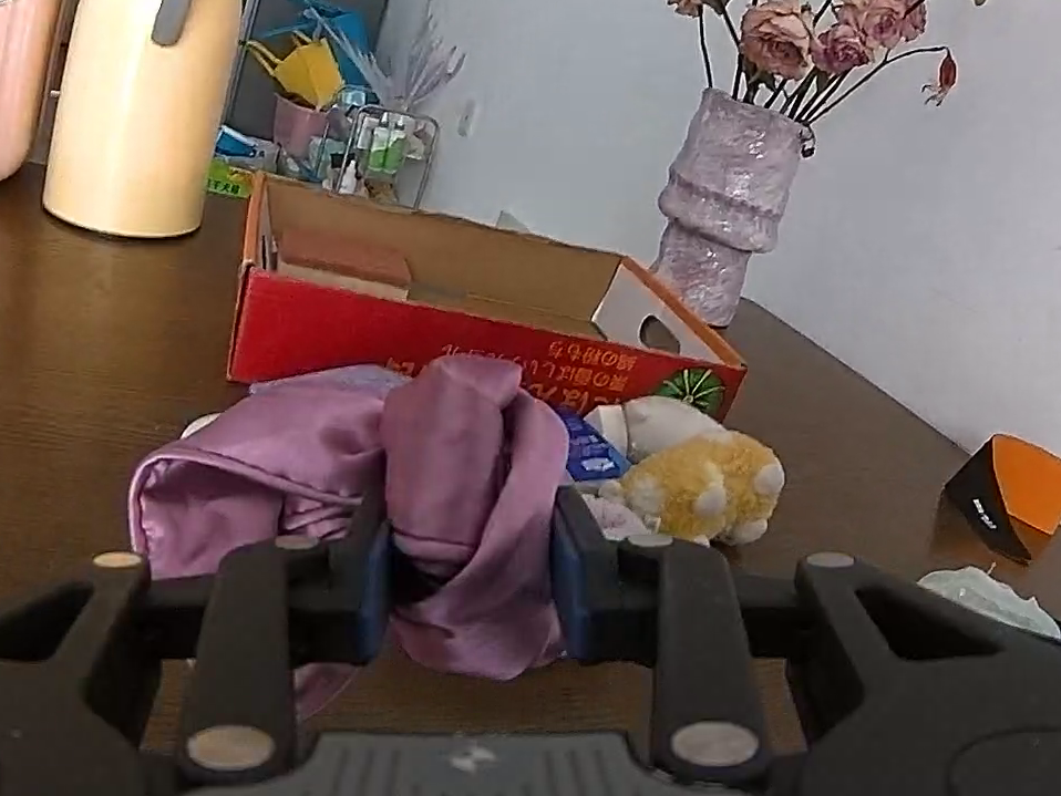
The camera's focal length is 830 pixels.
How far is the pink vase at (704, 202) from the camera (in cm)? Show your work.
True size ≈ 12.9 cm
Edge pixels: (665, 187), (777, 230)
Size in pixels = √((777 - 665)² + (230 - 187)²) = 120 px
Depth = focal length · true size / size in pixels = 830 · 12.9 / 120 = 89.2 cm
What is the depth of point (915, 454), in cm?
68.1
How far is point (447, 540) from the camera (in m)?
0.124
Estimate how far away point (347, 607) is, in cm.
9.2
